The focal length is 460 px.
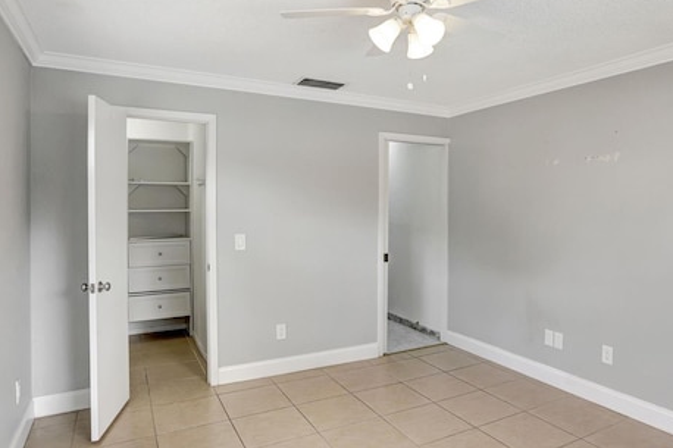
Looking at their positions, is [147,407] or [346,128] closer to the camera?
[147,407]

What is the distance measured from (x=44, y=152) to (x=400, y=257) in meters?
3.61

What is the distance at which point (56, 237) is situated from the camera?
335 centimetres

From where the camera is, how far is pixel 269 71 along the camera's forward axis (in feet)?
11.2

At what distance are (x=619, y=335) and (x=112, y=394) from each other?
3364 millimetres

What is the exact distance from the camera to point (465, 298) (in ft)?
14.6

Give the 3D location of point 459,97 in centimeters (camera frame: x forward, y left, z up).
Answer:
(408, -112, 115)

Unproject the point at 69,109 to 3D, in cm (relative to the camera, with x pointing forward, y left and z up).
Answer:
(332, 179, 79)

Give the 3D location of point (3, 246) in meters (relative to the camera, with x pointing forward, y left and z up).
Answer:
(2.57, 1.67, -0.10)

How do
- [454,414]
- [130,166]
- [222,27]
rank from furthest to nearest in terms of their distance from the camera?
[130,166], [454,414], [222,27]

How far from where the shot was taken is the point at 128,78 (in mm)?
3453

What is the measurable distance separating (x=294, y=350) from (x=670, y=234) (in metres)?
2.96

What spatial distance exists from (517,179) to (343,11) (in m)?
2.56

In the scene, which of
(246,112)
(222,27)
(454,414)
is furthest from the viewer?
(246,112)

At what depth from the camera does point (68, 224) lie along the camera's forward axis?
3.37m

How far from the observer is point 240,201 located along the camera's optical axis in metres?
3.82

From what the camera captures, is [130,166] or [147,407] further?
[130,166]

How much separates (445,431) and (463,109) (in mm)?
2853

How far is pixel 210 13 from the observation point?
2399 millimetres

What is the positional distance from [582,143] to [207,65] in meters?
2.77

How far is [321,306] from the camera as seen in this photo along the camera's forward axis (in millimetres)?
4153

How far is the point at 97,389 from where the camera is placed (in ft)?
9.73

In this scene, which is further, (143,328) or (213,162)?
(143,328)
